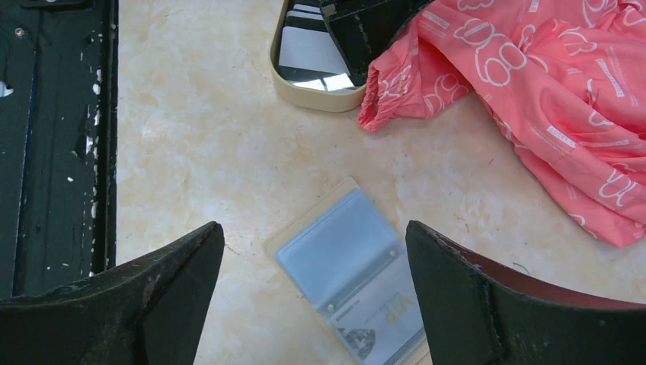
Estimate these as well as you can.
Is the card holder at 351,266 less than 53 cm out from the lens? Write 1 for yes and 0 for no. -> 1
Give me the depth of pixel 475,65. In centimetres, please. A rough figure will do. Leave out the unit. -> 28
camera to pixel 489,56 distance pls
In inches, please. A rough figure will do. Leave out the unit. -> 11
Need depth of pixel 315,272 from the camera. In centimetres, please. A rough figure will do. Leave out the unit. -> 28
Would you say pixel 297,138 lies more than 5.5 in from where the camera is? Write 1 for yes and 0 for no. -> 1
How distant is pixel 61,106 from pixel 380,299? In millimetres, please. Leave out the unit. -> 356
